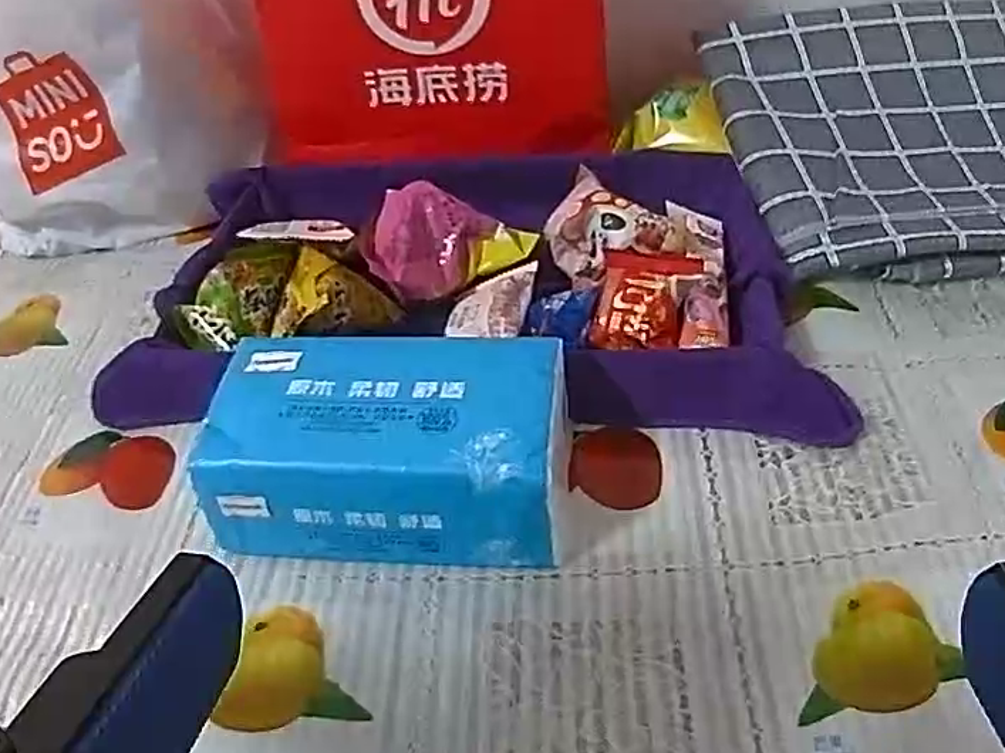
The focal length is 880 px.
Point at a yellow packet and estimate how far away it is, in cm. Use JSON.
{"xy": [671, 118], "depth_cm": 59.2}
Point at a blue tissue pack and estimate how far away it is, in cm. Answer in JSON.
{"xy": [387, 452], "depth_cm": 33.4}
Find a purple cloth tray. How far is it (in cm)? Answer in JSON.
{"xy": [700, 402], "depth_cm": 41.7}
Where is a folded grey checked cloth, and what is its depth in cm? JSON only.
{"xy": [941, 118], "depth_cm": 58.1}
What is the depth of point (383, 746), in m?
0.288
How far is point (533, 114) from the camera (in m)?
0.565
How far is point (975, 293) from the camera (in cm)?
50.8
